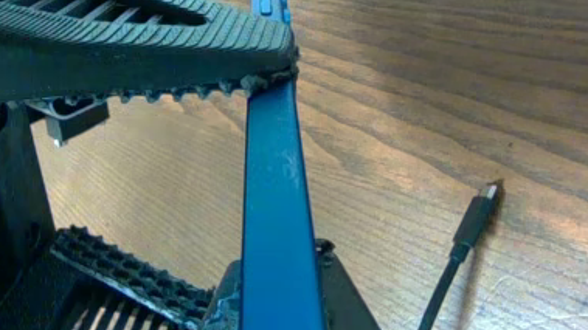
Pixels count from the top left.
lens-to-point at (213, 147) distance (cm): 36
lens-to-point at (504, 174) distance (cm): 22
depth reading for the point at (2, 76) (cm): 6
